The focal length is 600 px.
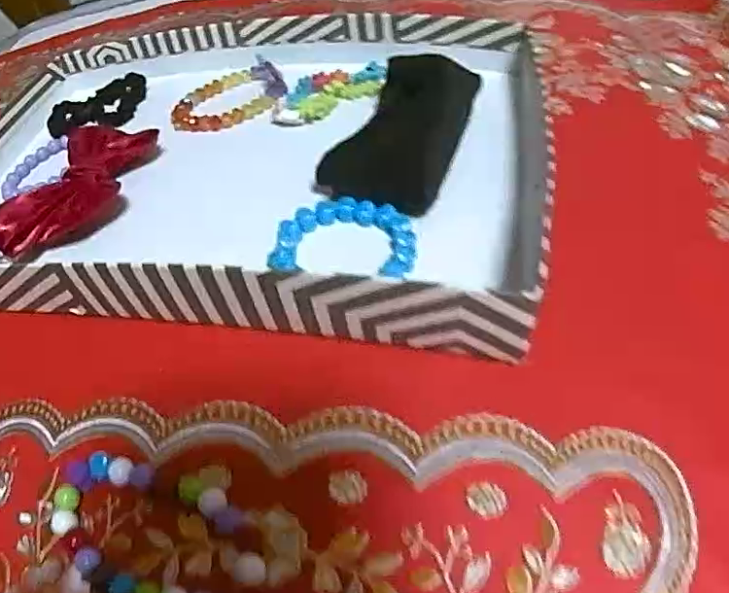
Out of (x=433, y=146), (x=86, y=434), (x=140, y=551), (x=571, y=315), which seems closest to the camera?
(x=140, y=551)

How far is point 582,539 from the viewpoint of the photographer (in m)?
0.164

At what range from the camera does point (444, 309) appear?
0.193 meters

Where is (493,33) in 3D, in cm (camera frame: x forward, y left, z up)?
(33.1, -8.1, 16.2)

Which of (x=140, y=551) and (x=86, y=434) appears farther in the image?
(x=86, y=434)

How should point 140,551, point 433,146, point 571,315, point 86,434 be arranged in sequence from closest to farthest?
point 140,551 < point 86,434 < point 571,315 < point 433,146

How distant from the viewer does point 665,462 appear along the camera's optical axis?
179 mm

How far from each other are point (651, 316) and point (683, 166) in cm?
12.1

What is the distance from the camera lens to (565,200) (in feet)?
0.877

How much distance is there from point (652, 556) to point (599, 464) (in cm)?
3.5

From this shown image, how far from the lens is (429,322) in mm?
201

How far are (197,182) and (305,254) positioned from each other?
87 millimetres

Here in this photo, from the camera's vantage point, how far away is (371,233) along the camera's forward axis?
10.06 inches

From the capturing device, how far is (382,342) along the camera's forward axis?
0.218 m

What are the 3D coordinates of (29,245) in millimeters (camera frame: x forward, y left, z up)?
(260, 160, 33)

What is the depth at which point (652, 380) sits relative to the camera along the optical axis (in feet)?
0.659

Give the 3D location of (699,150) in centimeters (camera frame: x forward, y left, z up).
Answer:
(29.9, -19.2, 9.6)

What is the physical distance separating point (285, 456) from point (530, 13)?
1.339 ft

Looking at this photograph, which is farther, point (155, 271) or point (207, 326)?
point (207, 326)

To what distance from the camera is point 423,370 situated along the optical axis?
20.9 centimetres

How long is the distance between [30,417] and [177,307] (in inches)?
2.99

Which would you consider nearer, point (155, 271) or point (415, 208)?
point (155, 271)

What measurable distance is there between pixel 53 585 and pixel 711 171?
0.365m
